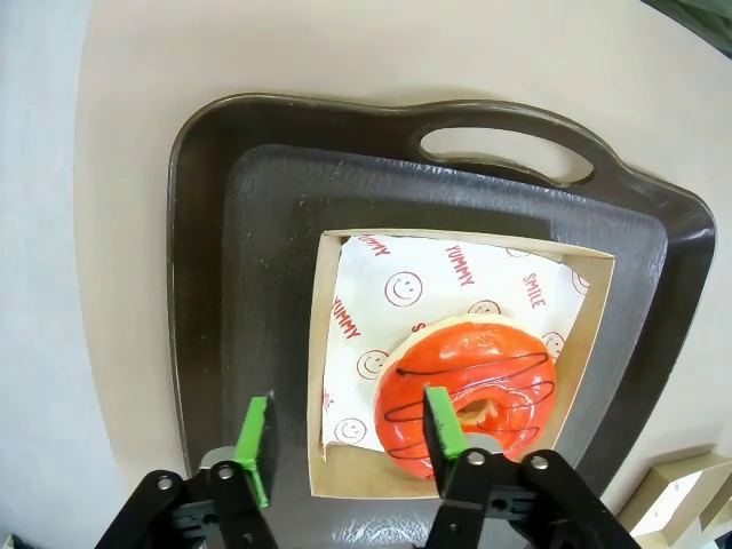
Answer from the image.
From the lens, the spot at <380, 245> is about 18.5 centimetres away.
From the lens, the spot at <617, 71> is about 17.8 centimetres away.
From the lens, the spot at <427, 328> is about 19.4 centimetres away.
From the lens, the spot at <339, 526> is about 27.1 centimetres away.
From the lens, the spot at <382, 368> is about 20.5 centimetres away.
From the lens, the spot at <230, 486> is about 9.1 centimetres away.
